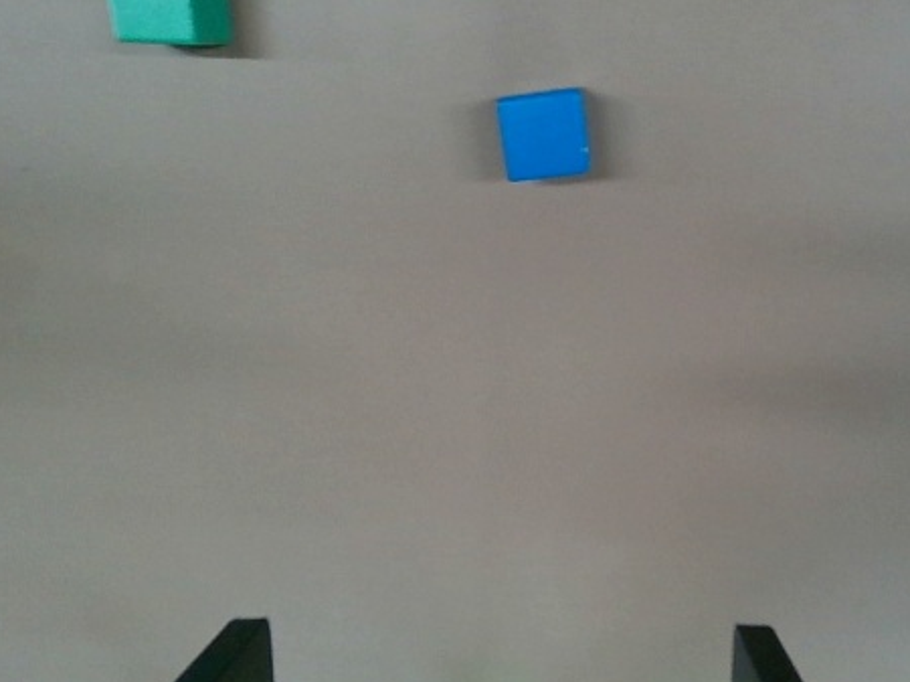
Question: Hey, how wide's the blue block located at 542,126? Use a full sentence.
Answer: A gripper closing on the blue block located at 542,126 needs an opening of about 2.0 inches.

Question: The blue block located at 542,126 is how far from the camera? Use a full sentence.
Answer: From the viewpoint of this photo, the blue block located at 542,126 is 18.3 inches away.

